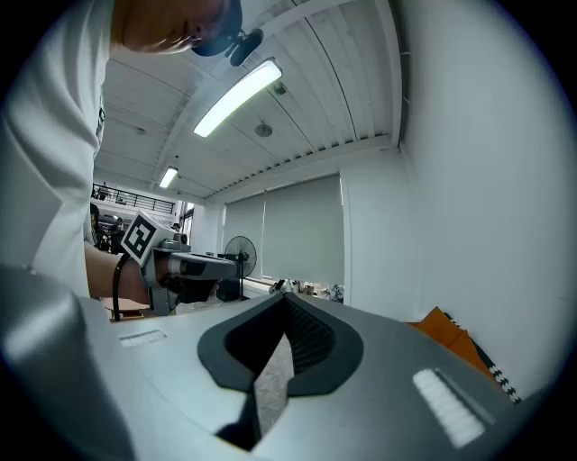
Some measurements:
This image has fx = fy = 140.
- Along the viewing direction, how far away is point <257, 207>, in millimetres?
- around 3357 millimetres
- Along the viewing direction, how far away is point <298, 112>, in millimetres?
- around 1495 millimetres
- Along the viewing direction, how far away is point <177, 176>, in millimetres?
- around 2831 millimetres
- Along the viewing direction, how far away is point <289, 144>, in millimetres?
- around 2136 millimetres
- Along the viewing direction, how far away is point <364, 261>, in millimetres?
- around 1731 millimetres
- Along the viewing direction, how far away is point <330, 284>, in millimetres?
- around 2093 millimetres
